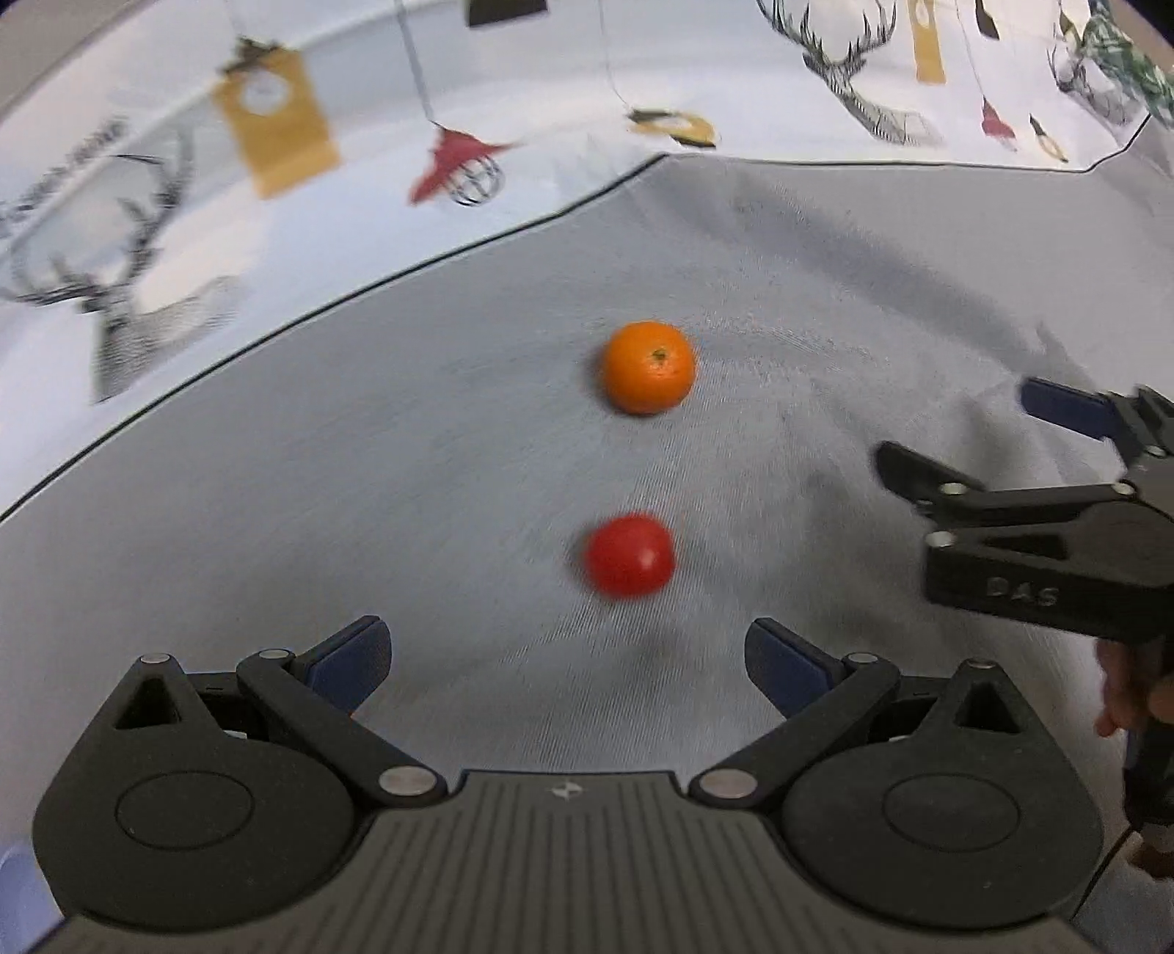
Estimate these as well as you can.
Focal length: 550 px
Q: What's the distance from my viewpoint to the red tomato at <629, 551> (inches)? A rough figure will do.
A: 7 inches
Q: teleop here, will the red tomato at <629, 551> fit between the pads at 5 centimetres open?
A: Yes
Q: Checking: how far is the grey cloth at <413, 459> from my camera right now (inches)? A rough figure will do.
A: 8 inches
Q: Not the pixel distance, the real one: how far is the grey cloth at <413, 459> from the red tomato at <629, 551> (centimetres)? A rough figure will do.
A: 10 centimetres
